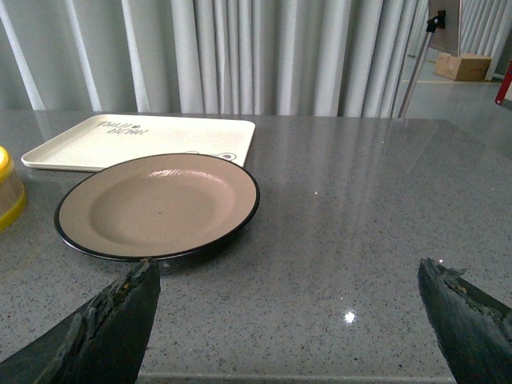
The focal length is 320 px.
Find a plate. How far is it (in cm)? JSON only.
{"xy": [162, 206], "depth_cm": 40.3}
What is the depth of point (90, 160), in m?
0.552
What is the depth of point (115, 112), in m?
0.819
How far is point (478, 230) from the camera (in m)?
0.397
